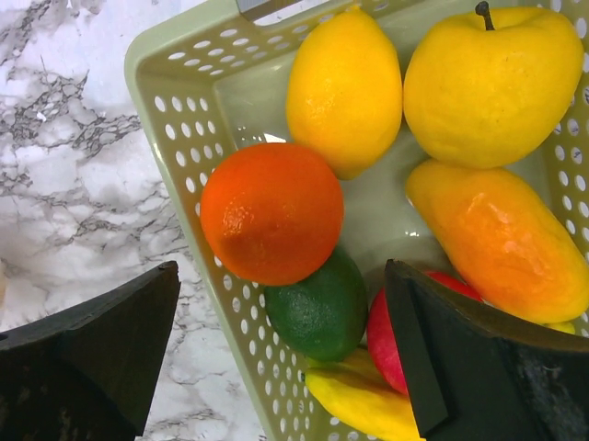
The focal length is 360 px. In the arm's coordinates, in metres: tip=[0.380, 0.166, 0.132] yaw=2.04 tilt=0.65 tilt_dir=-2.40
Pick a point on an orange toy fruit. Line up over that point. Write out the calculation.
Orange toy fruit: at (272, 199)
Going straight down, the gripper lands at: (295, 252)
Gap right in the picture ≈ -0.008 m
Gap up in the picture ≈ 0.026 m
Picture right, in the arm's axes = (cos(yaw), sin(yaw)) = (cos(2.04), sin(2.04)) = (-0.452, 0.892)
Picture up, in the arm's axes = (-sin(yaw), cos(yaw)) = (-0.892, -0.452)
Move = gap right × picture right + gap up × picture up = -0.008 × (-0.452, 0.892) + 0.026 × (-0.892, -0.452) = (-0.020, -0.019) m
Target = tip + move = (0.380, 0.166) + (-0.020, -0.019) = (0.360, 0.147) m
Length of the move = √((-0.020)² + (-0.019)²) = 0.028 m
Lined up to begin with (within 0.02 m)? 0.028 ≥ 0.02, so no
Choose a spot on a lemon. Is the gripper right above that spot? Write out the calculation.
Lemon: at (344, 96)
Going straight down, the gripper lands at: (295, 252)
Gap right in the picture ≈ 0.020 m
Gap up in the picture ≈ 0.072 m
Picture right, in the arm's axes = (cos(yaw), sin(yaw)) = (cos(2.04), sin(2.04)) = (-0.452, 0.892)
Picture up, in the arm's axes = (-sin(yaw), cos(yaw)) = (-0.892, -0.452)
Move = gap right × picture right + gap up × picture up = 0.020 × (-0.452, 0.892) + 0.072 × (-0.892, -0.452) = (-0.073, -0.015) m
Target = tip + move = (0.380, 0.166) + (-0.073, -0.015) = (0.307, 0.151) m
Length of the move = √((-0.073)² + (-0.015)²) = 0.075 m
Lined up (within 0.02 m)? 0.075 ≥ 0.02, so no
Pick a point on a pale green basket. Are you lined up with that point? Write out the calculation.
Pale green basket: at (207, 71)
Going straight down, the gripper lands at: (295, 252)
Gap right in the picture ≈ -0.063 m
Gap up in the picture ≈ 0.092 m
Picture right, in the arm's axes = (cos(yaw), sin(yaw)) = (cos(2.04), sin(2.04)) = (-0.452, 0.892)
Picture up, in the arm's axes = (-sin(yaw), cos(yaw)) = (-0.892, -0.452)
Move = gap right × picture right + gap up × picture up = -0.063 × (-0.452, 0.892) + 0.092 × (-0.892, -0.452) = (-0.054, -0.098) m
Target = tip + move = (0.380, 0.166) + (-0.054, -0.098) = (0.326, 0.068) m
Length of the move = √((-0.054)² + (-0.098)²) = 0.112 m
Lined up (within 0.02 m)? 0.112 ≥ 0.02, so no
